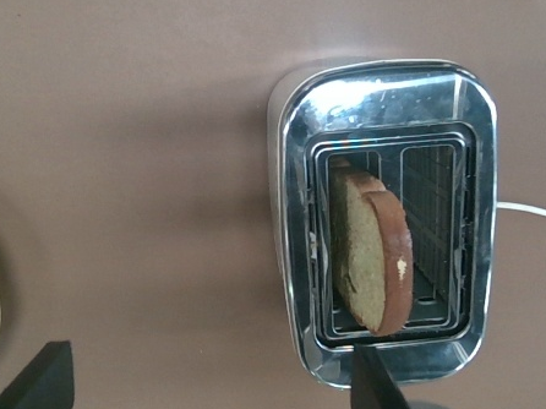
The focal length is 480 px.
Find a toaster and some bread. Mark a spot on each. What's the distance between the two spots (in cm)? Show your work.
Toaster: pixel (413, 123), depth ≈ 31.6 cm
Bread: pixel (370, 233), depth ≈ 30.6 cm
Difference across the image ≈ 7.9 cm
Depth difference = 31.6 - 30.6 = 1.0 cm
Total distance = sqrt(difference across the image^2 + depth difference^2) = sqrt(7.9^2 + 1.0^2) = 8.0 cm
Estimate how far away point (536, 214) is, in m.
0.529
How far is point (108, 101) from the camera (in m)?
0.492
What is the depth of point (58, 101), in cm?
49.1
